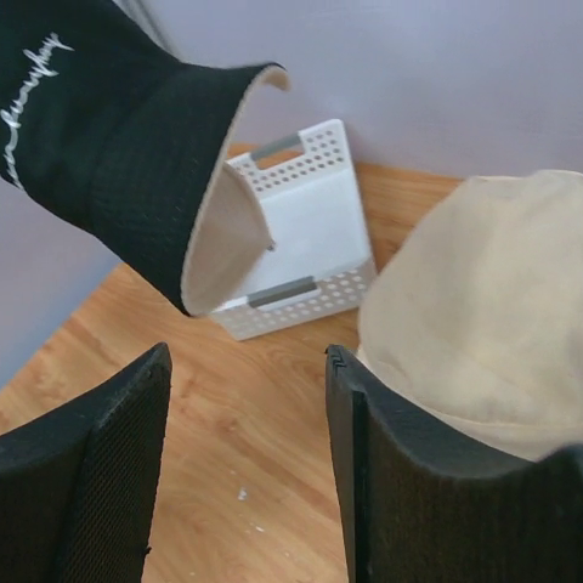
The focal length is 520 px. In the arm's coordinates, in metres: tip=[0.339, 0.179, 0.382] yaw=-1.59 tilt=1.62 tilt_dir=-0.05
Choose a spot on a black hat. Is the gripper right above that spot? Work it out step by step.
Black hat: at (106, 118)
Spot straight below the gripper: below the picture
Error right in the picture ≈ -0.048 m
Error up in the picture ≈ 0.104 m
Picture right, in the arm's axes = (cos(yaw), sin(yaw)) = (cos(-1.59), sin(-1.59)) = (-0.019, -1.000)
Picture up, in the arm's axes = (-sin(yaw), cos(yaw)) = (1.000, -0.019)
Move = error right × picture right + error up × picture up = -0.048 × (-0.019, -1.000) + 0.104 × (1.000, -0.019) = (0.105, 0.046) m
Target = tip + move = (0.339, 0.179) + (0.105, 0.046) = (0.444, 0.225) m
Length of the move = √(0.105² + 0.046²) = 0.115 m
Lined up (within 0.02 m)? 0.115 ≥ 0.02, so no
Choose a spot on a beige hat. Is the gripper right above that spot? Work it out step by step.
Beige hat: at (560, 327)
Spot straight below the gripper: below the picture
Error right in the picture ≈ 0.101 m
Error up in the picture ≈ 0.056 m
Picture right, in the arm's axes = (cos(yaw), sin(yaw)) = (cos(-1.59), sin(-1.59)) = (-0.019, -1.000)
Picture up, in the arm's axes = (-sin(yaw), cos(yaw)) = (1.000, -0.019)
Move = error right × picture right + error up × picture up = 0.101 × (-0.019, -1.000) + 0.056 × (1.000, -0.019) = (0.054, -0.102) m
Target = tip + move = (0.339, 0.179) + (0.054, -0.102) = (0.393, 0.077) m
Length of the move = √(0.054² + (-0.102)²) = 0.115 m
Lined up (within 0.02 m)? 0.115 ≥ 0.02, so no
